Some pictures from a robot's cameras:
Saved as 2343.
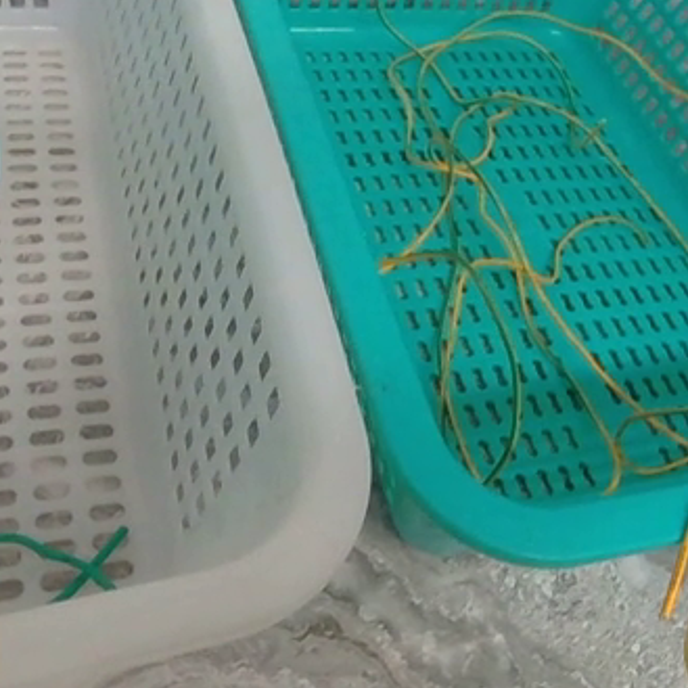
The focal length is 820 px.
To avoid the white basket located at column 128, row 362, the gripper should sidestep right.
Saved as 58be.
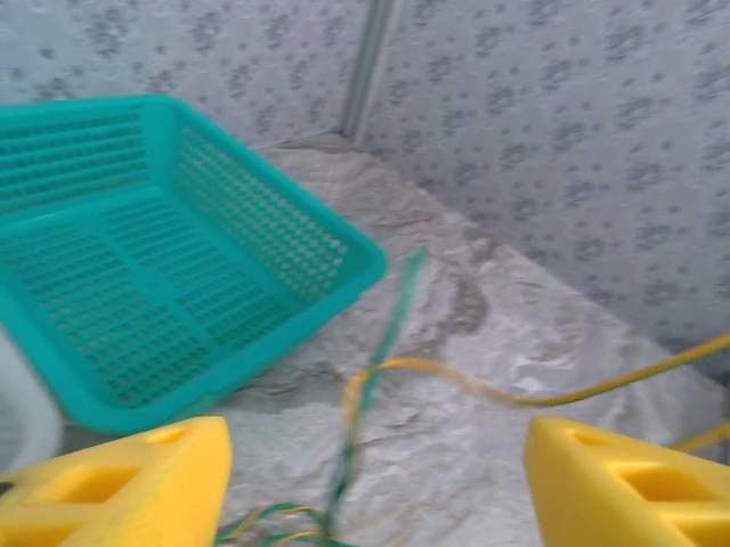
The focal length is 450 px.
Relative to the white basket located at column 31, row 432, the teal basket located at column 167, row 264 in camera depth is farther.
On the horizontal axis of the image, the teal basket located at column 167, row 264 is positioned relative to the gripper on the left.
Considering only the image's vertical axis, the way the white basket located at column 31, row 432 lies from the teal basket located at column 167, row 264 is down.
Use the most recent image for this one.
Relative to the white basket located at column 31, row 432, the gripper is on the right.
